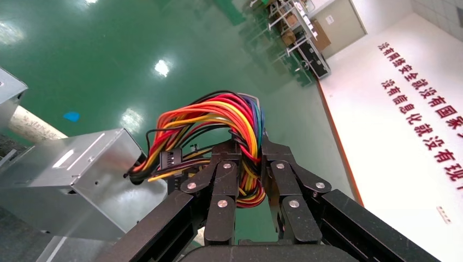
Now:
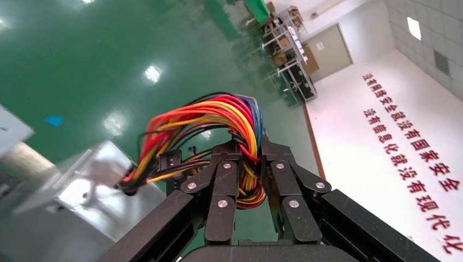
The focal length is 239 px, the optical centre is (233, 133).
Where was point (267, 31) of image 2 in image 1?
[273, 10]
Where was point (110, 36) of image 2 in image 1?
[115, 32]
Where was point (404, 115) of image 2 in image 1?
[426, 83]
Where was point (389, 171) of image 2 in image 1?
[412, 142]
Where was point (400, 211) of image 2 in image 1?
[428, 182]
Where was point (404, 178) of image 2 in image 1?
[430, 148]
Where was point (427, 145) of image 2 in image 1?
[454, 111]
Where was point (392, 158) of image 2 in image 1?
[415, 129]
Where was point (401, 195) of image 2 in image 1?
[427, 165]
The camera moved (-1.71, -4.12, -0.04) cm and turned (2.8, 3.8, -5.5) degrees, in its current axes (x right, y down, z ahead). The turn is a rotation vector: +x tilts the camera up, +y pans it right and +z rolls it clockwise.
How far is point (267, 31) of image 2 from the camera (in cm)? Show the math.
In image 1: (273, 10)
Lens distortion: small
With the camera's turn undone = (273, 10) rotated by (-2.8, -3.8, 5.5) degrees = (267, 29)
Parallax in y = 29 - 31 = -2 px, too small to triangulate
Depth ~ 608.7 cm
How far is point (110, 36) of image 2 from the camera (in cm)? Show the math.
In image 1: (115, 32)
Lens distortion: small
With the camera's turn undone = (115, 32) rotated by (-2.8, -3.8, 5.5) degrees = (107, 31)
Parallax in y = 31 - 36 = -5 px, too small to triangulate
Depth ~ 163.6 cm
